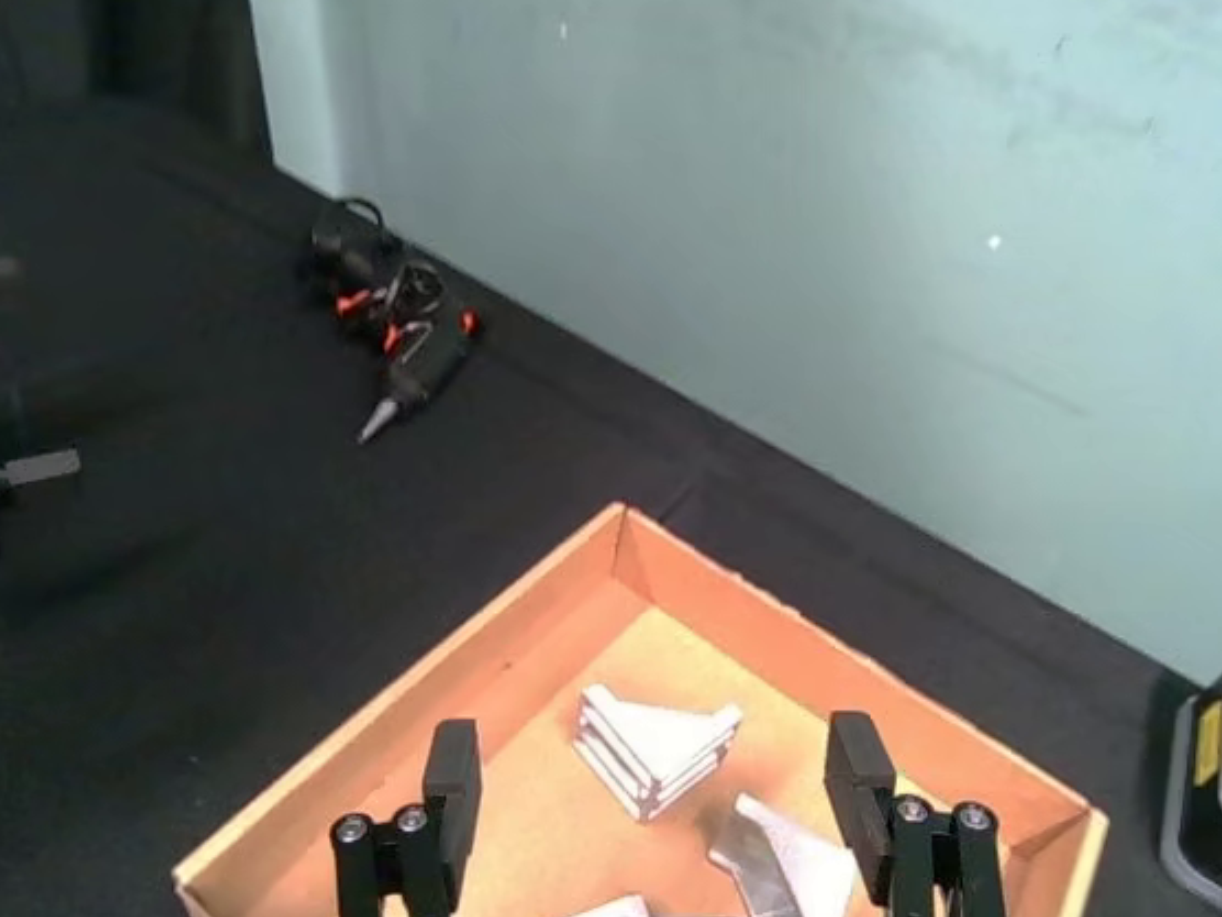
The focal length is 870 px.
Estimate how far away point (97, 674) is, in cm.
30.5
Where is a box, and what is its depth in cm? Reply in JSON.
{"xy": [625, 612], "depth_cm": 36.0}
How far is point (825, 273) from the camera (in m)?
0.693
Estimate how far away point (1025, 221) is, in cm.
58.2
